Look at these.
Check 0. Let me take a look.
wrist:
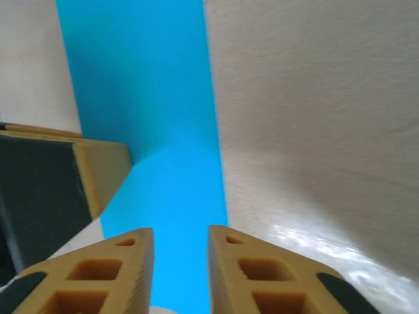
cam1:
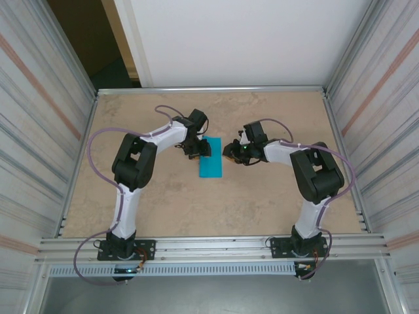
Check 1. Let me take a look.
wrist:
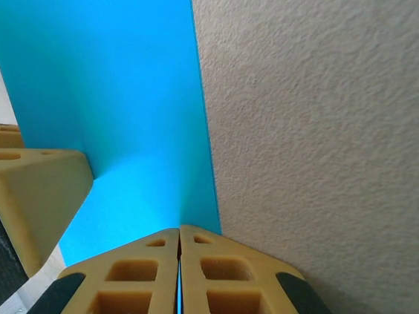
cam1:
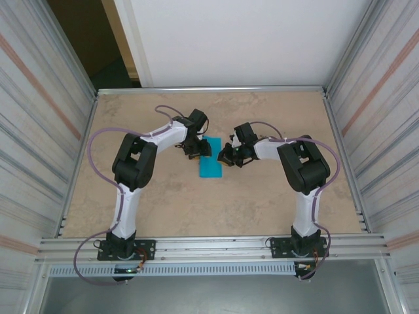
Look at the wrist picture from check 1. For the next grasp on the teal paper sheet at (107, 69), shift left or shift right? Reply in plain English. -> From what I can see, left.
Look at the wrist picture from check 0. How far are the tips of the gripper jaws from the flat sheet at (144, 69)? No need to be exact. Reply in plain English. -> Around 81 millimeters to the flat sheet at (144, 69).
